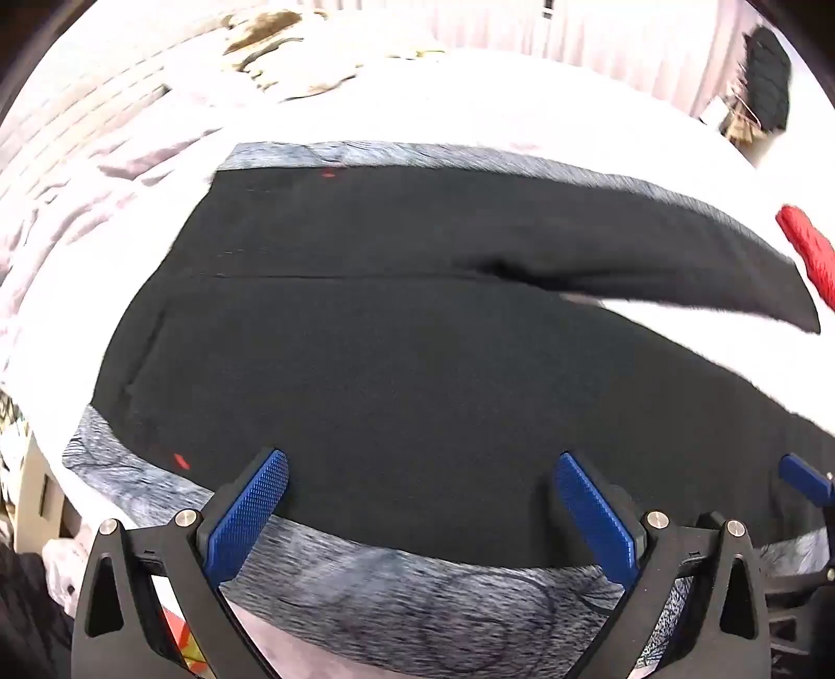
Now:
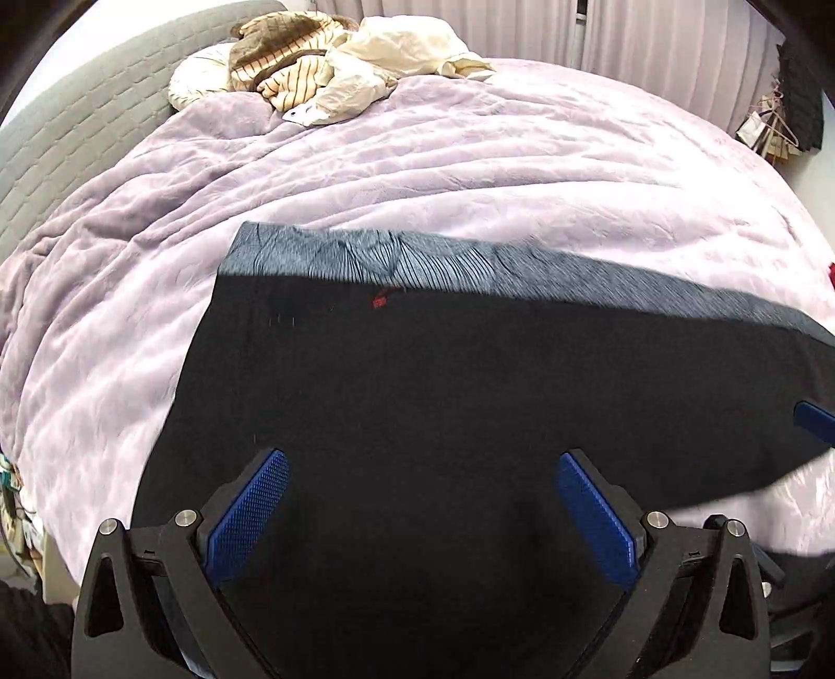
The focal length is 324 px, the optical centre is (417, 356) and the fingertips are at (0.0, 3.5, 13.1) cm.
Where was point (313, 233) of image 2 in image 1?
[288, 143]
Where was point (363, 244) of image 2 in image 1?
[323, 146]
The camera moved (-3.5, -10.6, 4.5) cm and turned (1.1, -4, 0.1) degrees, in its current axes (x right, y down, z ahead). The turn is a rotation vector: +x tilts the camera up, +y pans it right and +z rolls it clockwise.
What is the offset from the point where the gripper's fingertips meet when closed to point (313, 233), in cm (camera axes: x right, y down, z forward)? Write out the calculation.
Match in image 1: (288, 143)
Lens distortion: too large to triangulate
Depth: about 22.6 cm
Right of the camera: about -8.0 cm
Down from the camera: about -9.4 cm
Offset = (right, down, depth) - fingertips = (-8.0, -9.4, 22.6) - (0.0, 3.5, 13.1) = (-8.0, -12.9, 9.5) cm
Between the fingers? no
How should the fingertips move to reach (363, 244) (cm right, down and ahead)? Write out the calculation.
Match in image 1: (323, 146)
Lens distortion: too large to triangulate
Depth: about 21.4 cm
Right of the camera: about -3.8 cm
Down from the camera: about -7.8 cm
Offset = (right, down, depth) - fingertips = (-3.8, -7.8, 21.4) - (0.0, 3.5, 13.1) = (-3.8, -11.3, 8.3) cm
Between the fingers? no
